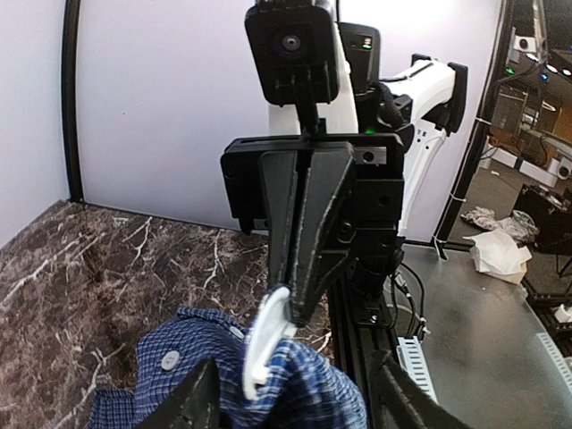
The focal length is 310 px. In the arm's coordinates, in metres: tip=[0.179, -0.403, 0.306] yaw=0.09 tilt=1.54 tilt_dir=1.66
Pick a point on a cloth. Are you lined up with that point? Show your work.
Cloth: pixel (307, 393)
Where the gripper would land if lowered straight down: (288, 375)
Error right in the picture ~ 0.008 m
Error up in the picture ~ -0.004 m
Picture right, in the arm's axes = (cos(yaw), sin(yaw)) = (cos(0.09), sin(0.09)) = (0.996, 0.090)
Picture up, in the arm's axes = (-sin(yaw), cos(yaw)) = (-0.090, 0.996)
Move = error right * picture right + error up * picture up = 0.008 * (0.996, 0.090) + (-0.004) * (-0.090, 0.996) = (0.008, -0.003) m
Target = tip + move = (0.179, -0.403) + (0.008, -0.003) = (0.187, -0.406) m
Length of the move = sqrt(0.008**2 + (-0.003)**2) = 0.009 m
Lined up (within 0.02 m)? 0.009 < 0.02, so yes
